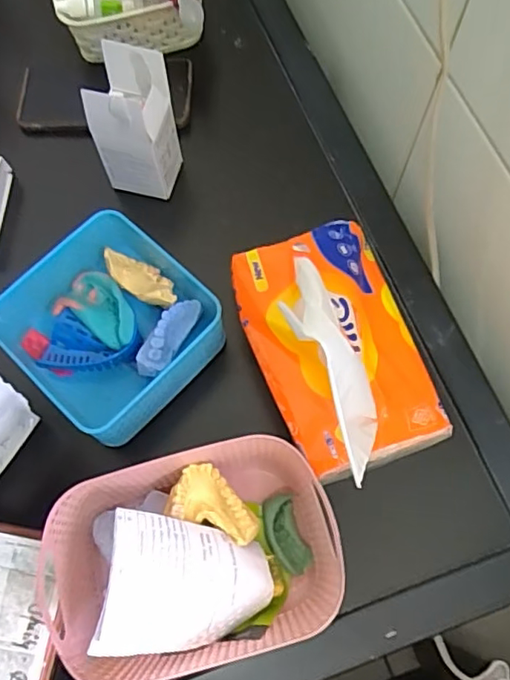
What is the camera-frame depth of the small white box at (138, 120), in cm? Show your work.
Opposite edges: (115, 41), (143, 195)
Physical size across the view ≈ 13.0 cm
Size in the image = √((143 − 115)² + (195 − 41)²) = 157 px
Focal length ≈ 580 px
Distance from the camera = focal length × physical size / size in the image = 580 × 13.0 / 157 = 48.0 cm
